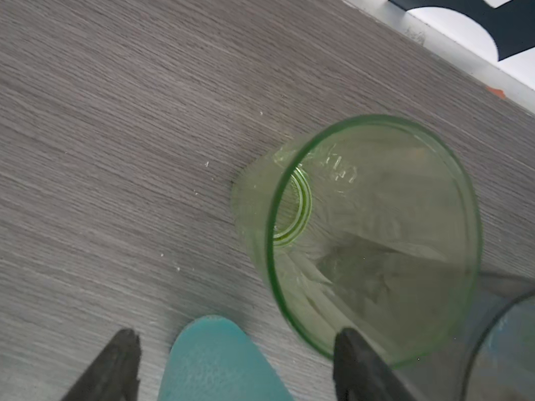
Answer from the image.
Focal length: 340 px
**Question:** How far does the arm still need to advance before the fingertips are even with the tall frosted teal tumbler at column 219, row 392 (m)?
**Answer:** Approx. 0.028 m.

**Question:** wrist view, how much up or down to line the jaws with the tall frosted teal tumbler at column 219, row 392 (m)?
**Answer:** Down: 0.066 m.

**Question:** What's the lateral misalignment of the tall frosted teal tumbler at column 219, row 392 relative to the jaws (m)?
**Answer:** Left: 0.005 m.

